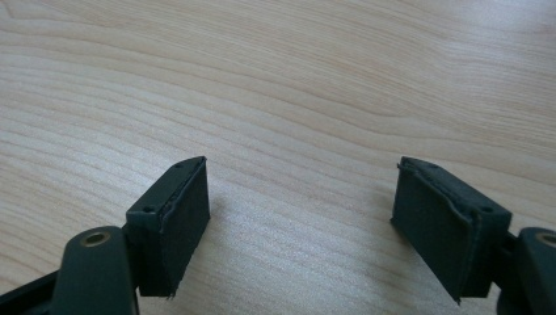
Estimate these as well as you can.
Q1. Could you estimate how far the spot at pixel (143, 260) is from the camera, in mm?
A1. 64

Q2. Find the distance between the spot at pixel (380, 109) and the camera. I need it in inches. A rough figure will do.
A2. 5

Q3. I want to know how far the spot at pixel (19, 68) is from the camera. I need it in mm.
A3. 143

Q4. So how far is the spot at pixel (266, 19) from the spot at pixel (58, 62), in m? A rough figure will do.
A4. 0.11

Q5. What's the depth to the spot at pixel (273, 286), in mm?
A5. 94

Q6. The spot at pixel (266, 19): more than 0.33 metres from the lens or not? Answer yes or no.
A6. no

